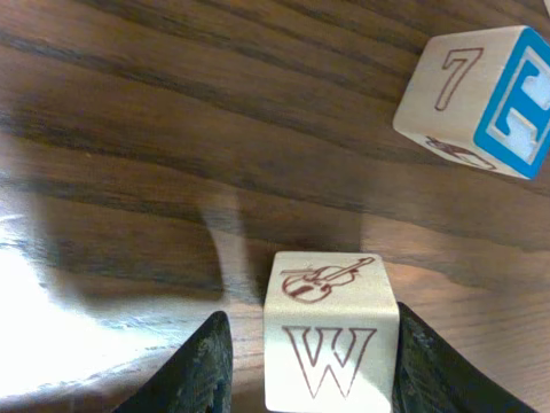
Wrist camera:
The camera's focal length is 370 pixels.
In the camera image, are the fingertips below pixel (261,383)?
No.
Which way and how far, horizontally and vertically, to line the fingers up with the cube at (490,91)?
0.045 metres right and 0.059 metres up.
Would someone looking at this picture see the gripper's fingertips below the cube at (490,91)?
Yes.
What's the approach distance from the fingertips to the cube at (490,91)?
Looks like 0.020 metres.
